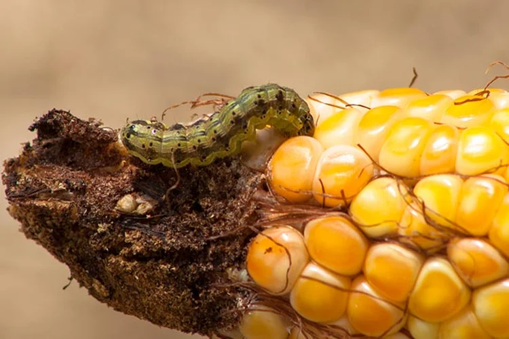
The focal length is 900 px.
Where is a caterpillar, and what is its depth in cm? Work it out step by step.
Pixel: (219, 128)
Endpoints: (128, 151), (307, 106)
Apparent size = sqrt((307 - 128)**2 + (151 - 106)**2) = 185 px
Actual size ~ 2.4 cm
Distance = focal length * actual size / apparent size = 900 * 2.4 / 185 = 11.7 cm
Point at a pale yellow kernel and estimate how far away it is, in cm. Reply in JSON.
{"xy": [277, 258], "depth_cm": 11.4}
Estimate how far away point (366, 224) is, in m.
0.11
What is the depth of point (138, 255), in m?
0.12
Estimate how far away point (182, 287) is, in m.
0.12
